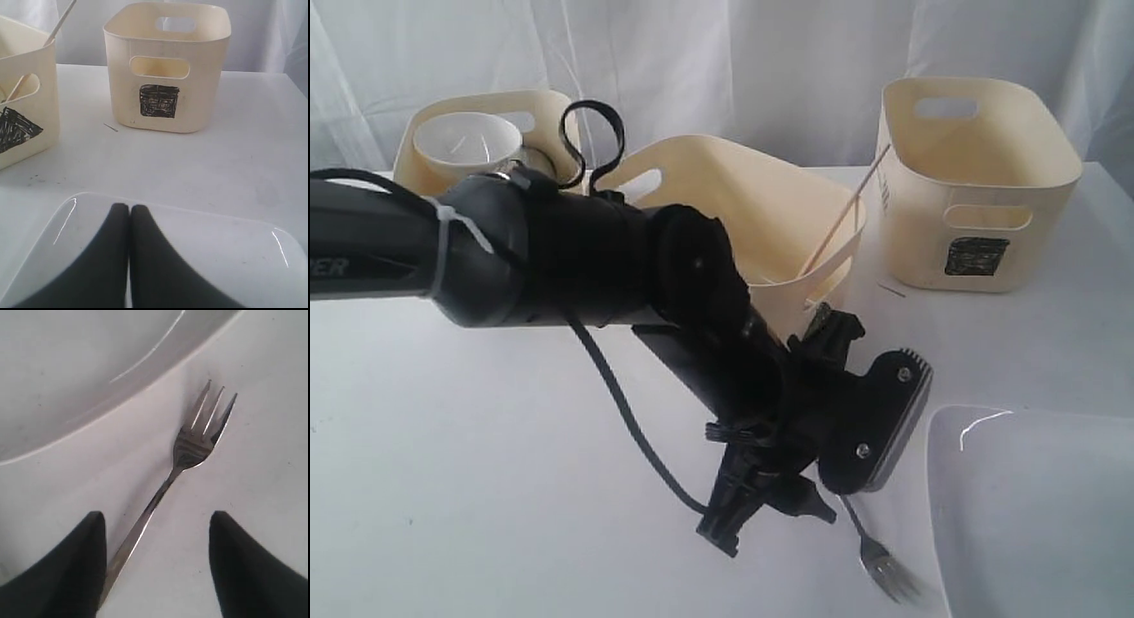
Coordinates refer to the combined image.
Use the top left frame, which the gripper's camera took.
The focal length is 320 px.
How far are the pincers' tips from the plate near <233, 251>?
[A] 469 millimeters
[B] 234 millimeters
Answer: B
